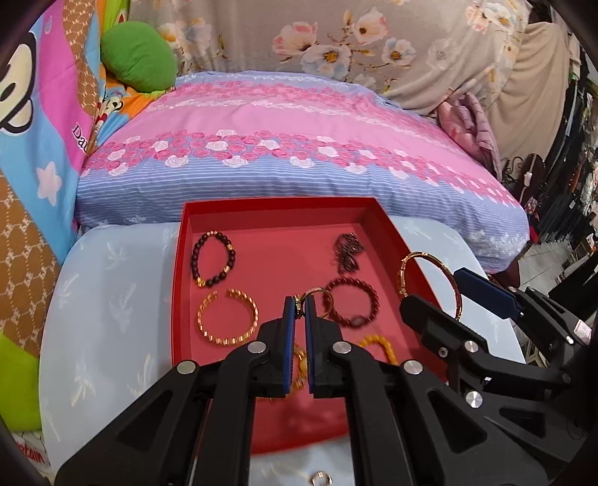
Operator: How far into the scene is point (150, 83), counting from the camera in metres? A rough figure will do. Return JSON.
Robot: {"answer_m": 0.46}
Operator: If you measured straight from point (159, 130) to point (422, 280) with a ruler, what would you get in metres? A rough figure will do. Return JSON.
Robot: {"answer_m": 0.51}
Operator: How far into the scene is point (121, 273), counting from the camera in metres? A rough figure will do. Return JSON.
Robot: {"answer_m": 0.21}
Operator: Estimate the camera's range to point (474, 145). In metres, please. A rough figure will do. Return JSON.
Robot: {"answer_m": 0.72}
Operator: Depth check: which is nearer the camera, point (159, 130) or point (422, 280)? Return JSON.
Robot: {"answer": "point (422, 280)"}
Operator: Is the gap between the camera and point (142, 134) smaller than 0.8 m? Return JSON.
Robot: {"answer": true}
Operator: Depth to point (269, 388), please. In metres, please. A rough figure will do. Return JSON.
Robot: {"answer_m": 0.07}
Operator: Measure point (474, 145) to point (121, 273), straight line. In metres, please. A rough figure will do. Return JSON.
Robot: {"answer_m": 1.18}
